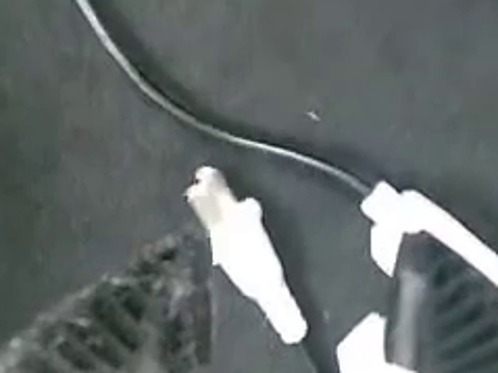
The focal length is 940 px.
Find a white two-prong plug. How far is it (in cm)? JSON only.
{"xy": [249, 261], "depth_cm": 25.9}
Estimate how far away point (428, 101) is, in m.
0.258
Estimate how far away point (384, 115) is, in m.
0.259
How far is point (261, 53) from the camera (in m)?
0.257
